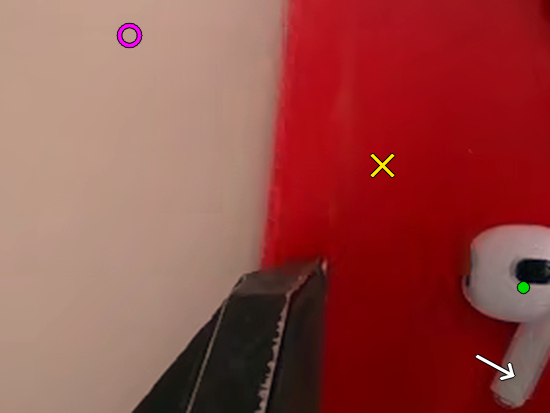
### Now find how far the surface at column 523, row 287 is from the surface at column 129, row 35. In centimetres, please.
Somewhere around 6.7 centimeters.

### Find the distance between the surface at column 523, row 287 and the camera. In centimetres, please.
The camera is 10.7 centimeters from the surface at column 523, row 287.

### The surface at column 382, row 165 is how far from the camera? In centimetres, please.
The surface at column 382, row 165 sits about 11.3 centimeters away.

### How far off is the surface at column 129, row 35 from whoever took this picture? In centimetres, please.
Maybe 11.2 centimeters.

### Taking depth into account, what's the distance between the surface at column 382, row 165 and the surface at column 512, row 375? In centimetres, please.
3.8 centimeters or so.

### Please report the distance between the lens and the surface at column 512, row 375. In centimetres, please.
About 11.3 centimeters.

